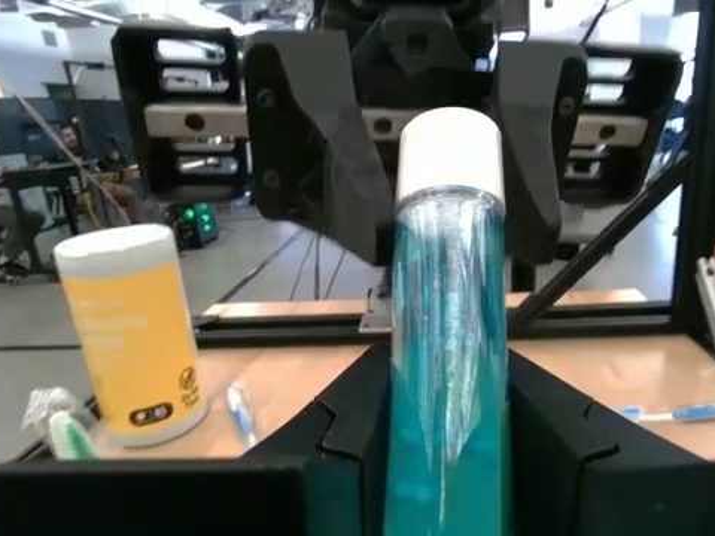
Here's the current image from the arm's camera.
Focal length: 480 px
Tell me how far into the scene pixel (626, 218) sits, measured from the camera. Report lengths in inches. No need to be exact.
About 23in
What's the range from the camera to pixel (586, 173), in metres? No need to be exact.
About 0.18m
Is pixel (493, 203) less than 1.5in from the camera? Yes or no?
No
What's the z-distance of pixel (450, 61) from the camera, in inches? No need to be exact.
About 6in
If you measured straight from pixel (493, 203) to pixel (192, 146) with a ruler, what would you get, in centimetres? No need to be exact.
About 12cm
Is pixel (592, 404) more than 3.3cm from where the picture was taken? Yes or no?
Yes
